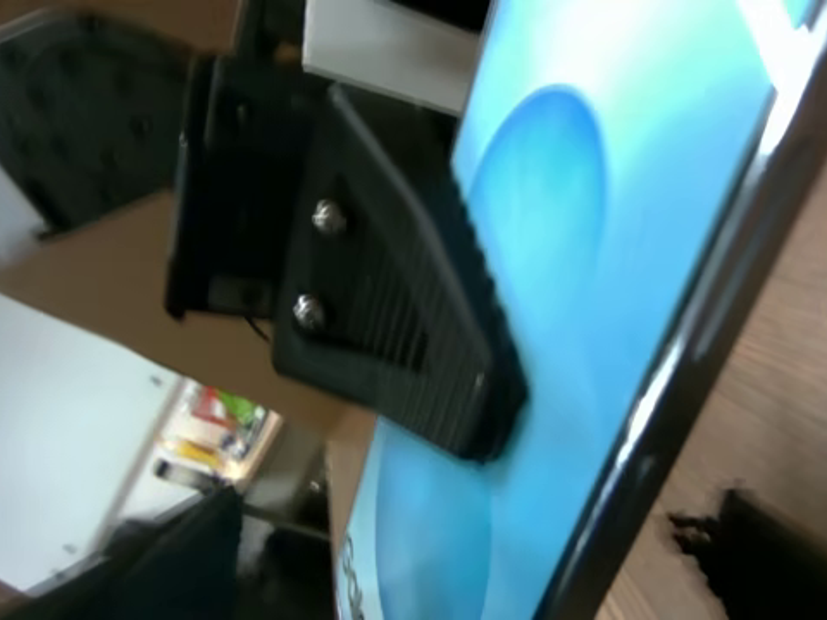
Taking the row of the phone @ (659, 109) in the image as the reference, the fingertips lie below it.
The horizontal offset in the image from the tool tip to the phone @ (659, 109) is 2 centimetres right.
